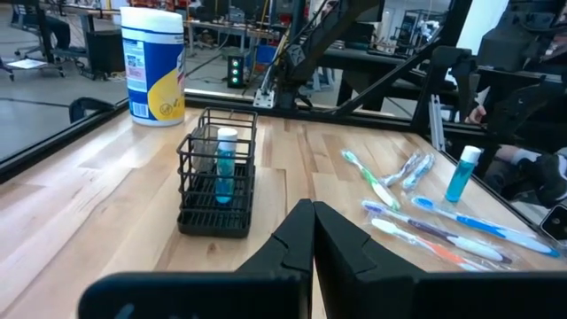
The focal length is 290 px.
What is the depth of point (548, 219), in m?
0.41
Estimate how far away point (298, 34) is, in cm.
64.7
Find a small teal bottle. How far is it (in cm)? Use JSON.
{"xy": [471, 155], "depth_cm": 44.1}
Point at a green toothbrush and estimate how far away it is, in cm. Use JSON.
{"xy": [381, 189], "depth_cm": 46.5}
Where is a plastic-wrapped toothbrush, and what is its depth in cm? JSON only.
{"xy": [422, 169], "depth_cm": 55.2}
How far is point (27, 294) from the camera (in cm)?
23.9
